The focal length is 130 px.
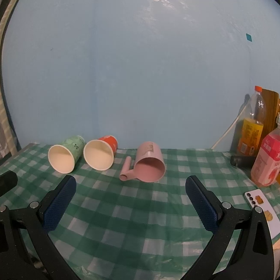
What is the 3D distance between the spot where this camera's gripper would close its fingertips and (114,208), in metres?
0.155

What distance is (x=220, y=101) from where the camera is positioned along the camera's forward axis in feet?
1.232

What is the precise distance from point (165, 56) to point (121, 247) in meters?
0.468

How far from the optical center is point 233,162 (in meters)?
0.353

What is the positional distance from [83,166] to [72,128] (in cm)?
17.0

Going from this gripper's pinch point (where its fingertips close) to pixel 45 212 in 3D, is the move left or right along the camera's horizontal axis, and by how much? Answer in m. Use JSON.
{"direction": "left", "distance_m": 0.047}

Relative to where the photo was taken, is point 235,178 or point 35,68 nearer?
point 235,178

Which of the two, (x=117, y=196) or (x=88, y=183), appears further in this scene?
(x=88, y=183)

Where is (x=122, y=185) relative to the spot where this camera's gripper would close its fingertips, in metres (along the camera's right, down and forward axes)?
(-0.035, 0.072, 0.174)

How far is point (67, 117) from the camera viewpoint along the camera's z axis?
43.2 cm

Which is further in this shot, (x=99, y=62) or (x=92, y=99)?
(x=92, y=99)

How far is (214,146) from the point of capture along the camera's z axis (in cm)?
44.1

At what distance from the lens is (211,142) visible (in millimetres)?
440

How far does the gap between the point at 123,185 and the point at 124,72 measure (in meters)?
0.317

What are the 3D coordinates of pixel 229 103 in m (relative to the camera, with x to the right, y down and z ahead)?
(0.314, -0.125, 0.375)

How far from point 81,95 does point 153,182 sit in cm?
35.1

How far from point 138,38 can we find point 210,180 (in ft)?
1.480

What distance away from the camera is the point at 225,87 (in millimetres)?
353

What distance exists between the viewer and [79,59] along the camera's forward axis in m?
0.345

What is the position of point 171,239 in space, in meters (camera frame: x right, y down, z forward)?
(0.057, 0.168, 0.176)

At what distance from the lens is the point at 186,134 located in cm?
43.6

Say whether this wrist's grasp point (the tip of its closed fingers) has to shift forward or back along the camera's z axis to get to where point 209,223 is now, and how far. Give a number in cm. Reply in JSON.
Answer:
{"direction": "back", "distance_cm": 6.7}

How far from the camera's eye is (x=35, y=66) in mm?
346

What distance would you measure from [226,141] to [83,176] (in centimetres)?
49.7

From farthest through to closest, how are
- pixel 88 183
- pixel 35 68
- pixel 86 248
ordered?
pixel 35 68
pixel 88 183
pixel 86 248

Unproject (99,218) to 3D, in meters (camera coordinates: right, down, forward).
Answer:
(-0.074, 0.149, 0.212)

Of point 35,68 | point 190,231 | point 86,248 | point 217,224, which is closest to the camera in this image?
point 217,224
